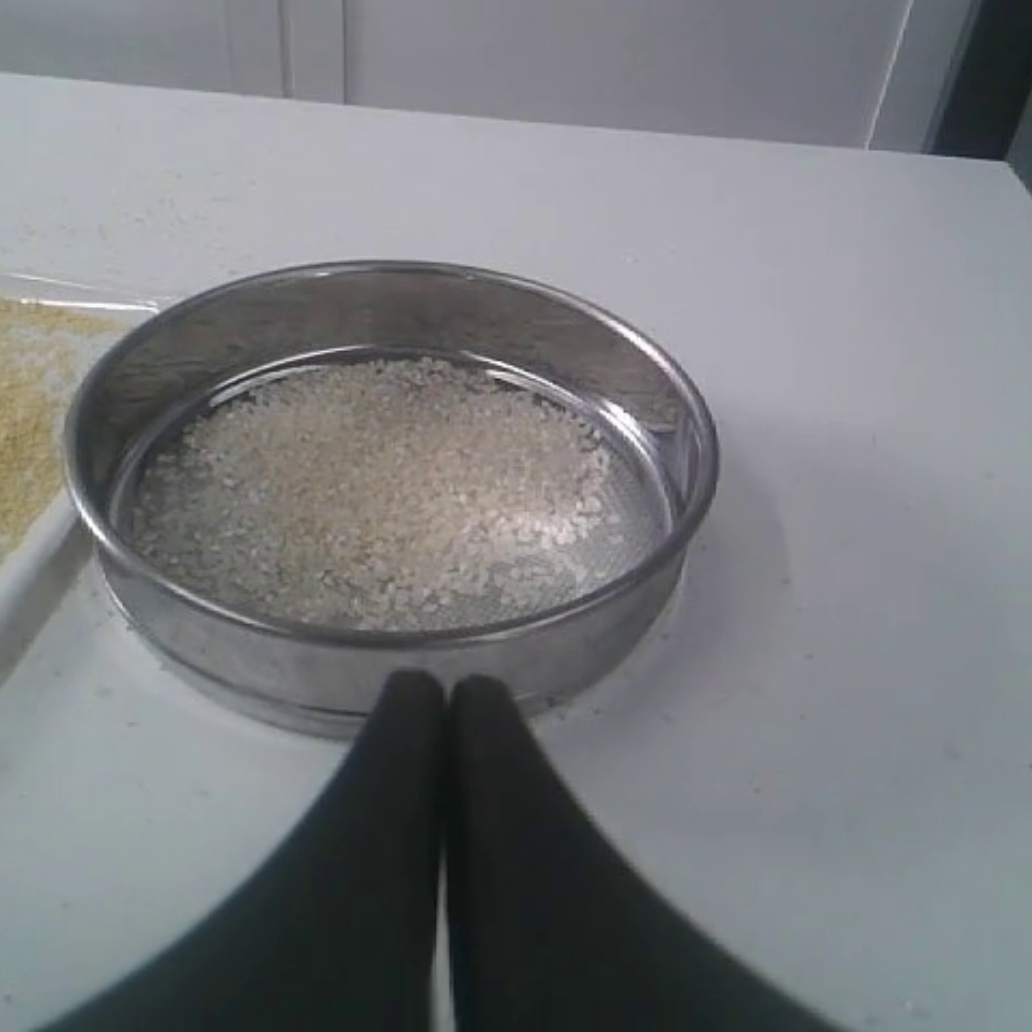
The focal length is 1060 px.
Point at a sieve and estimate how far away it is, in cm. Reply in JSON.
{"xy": [256, 334], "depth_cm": 42.3}
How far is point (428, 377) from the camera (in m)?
0.438
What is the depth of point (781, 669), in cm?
33.7
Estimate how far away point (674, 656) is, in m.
0.341
